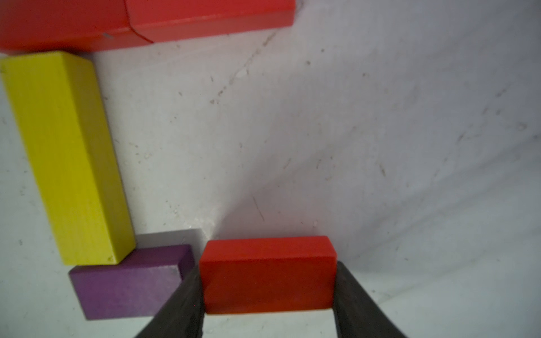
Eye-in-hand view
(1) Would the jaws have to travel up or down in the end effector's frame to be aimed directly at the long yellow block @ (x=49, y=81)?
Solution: Up.
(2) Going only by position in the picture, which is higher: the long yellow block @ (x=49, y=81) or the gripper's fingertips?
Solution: The long yellow block @ (x=49, y=81).
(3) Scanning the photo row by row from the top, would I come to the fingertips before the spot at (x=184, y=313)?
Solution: Yep.
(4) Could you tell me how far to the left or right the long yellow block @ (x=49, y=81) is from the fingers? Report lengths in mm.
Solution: Left: 90mm.
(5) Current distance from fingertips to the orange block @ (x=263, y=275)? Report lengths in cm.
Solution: 1.3cm.
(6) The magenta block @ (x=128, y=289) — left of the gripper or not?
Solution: Yep.
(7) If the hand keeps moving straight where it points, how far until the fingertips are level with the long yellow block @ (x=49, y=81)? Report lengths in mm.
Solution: 20mm.
